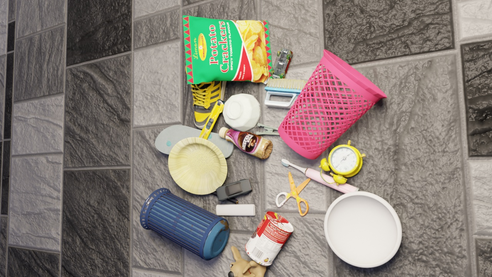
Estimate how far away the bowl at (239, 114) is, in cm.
104.4
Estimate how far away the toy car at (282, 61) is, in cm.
100.1
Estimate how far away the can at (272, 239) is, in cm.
95.7
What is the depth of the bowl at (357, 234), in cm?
85.3
